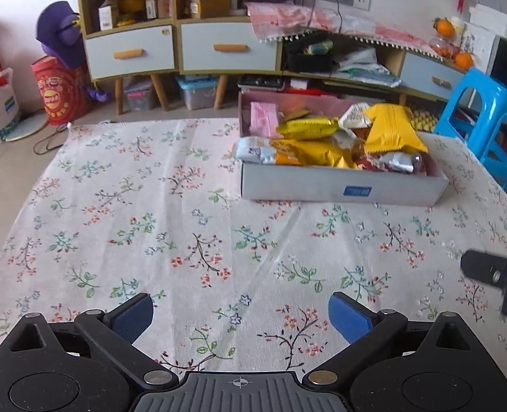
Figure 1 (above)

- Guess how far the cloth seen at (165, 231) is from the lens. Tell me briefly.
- It's 26.4 cm away.
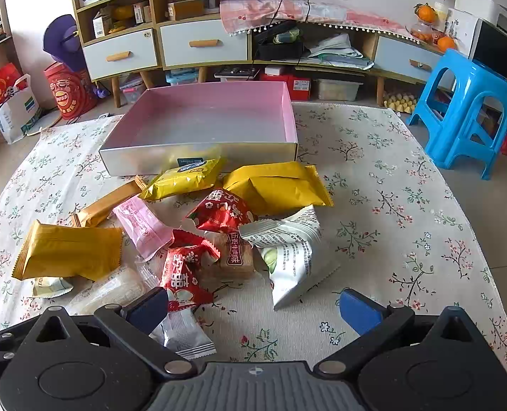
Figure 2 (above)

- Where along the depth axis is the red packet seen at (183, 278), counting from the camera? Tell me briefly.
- Depth: 19.5 cm.
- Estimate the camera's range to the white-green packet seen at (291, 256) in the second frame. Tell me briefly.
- Roughly 20.3 cm.
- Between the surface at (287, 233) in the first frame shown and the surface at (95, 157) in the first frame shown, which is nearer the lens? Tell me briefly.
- That's the surface at (287, 233) in the first frame shown.
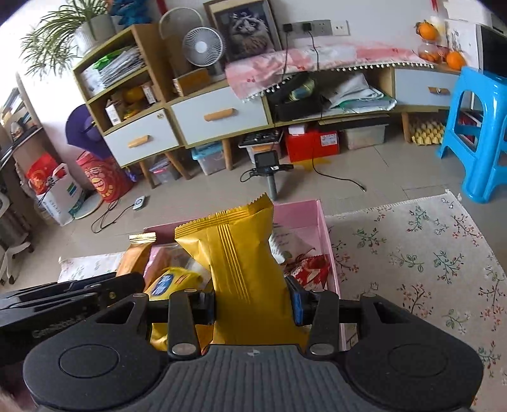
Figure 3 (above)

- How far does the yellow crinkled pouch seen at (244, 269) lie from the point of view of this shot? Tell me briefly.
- Maybe 11.5 cm.
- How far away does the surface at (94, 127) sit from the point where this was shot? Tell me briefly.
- It's 91.0 cm away.
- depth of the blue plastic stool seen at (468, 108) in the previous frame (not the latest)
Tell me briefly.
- Its depth is about 67.4 cm.
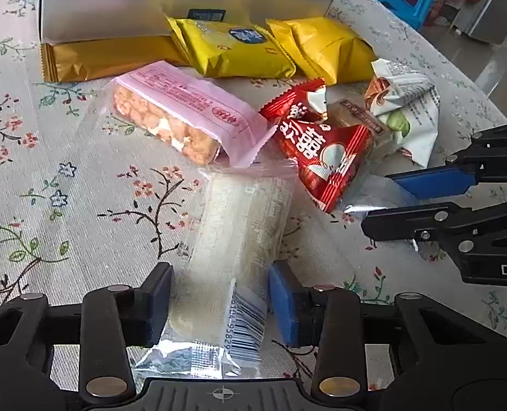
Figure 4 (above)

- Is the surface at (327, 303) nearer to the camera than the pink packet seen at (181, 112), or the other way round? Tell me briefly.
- The nearer one is the surface at (327, 303).
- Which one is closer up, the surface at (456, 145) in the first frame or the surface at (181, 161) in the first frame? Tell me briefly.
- Looks like the surface at (181, 161) in the first frame.
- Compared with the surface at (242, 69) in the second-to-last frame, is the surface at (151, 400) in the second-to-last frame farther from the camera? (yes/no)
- no
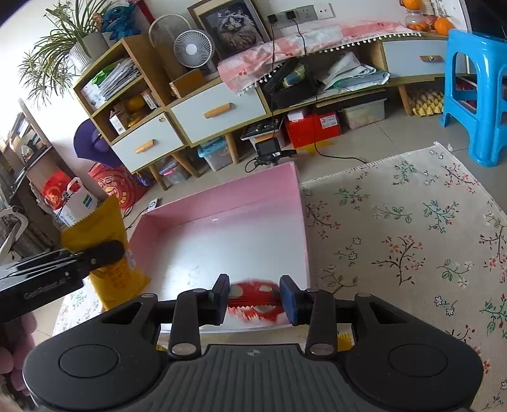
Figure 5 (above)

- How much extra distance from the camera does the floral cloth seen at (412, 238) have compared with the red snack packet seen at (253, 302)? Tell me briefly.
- Looks like 7.4 cm.
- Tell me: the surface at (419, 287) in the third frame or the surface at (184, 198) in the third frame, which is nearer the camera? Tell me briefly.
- Should be the surface at (419, 287) in the third frame.
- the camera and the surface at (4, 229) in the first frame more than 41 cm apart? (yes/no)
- yes
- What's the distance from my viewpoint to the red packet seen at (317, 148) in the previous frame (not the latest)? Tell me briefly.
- Roughly 21.1 cm from the viewpoint.
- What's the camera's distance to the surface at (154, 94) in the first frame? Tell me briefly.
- The depth is 111.1 cm.
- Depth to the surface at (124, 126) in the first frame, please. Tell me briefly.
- Close to 41.0 cm.
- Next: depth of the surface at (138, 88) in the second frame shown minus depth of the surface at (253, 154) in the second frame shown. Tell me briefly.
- 82.0 cm more distance.
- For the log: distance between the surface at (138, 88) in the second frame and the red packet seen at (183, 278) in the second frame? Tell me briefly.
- It comes to 123.6 cm.
